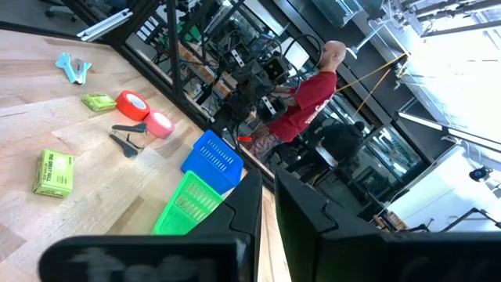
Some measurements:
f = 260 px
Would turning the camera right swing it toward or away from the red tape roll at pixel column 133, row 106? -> away from
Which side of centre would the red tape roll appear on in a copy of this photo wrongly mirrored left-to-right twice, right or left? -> left
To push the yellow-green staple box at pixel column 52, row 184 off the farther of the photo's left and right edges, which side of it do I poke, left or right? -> left
